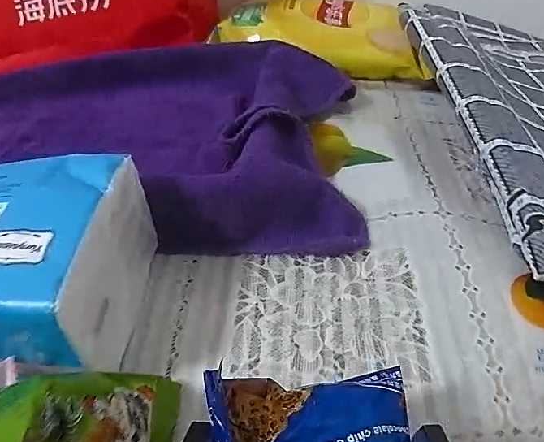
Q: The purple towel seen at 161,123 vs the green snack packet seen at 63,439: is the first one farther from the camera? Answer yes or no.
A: yes
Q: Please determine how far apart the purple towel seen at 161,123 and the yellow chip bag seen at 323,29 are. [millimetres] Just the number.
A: 159
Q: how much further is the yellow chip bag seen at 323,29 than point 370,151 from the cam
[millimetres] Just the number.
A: 102
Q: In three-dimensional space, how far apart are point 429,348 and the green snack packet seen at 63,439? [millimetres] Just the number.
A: 134
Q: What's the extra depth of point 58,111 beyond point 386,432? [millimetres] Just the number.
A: 278
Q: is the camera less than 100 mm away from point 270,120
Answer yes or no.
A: no
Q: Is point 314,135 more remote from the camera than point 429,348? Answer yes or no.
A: yes
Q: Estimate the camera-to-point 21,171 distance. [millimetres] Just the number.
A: 190
